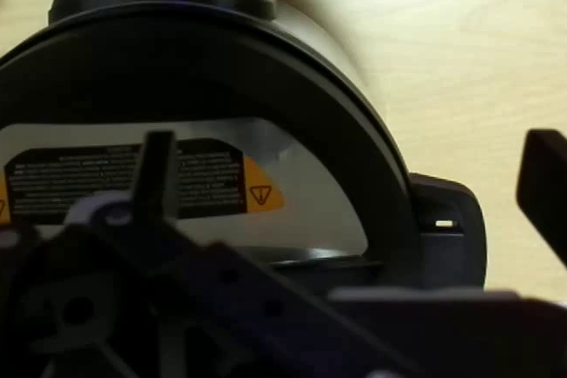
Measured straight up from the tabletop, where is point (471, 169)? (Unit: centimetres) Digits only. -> 0.0
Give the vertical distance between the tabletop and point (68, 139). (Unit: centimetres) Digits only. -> 26.2
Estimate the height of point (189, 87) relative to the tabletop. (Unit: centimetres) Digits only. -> 26.3
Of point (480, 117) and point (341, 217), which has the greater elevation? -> point (341, 217)
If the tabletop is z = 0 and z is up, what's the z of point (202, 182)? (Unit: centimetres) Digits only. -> 26.7
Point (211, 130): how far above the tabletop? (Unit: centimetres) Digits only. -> 26.5
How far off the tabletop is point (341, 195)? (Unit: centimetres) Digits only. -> 26.3
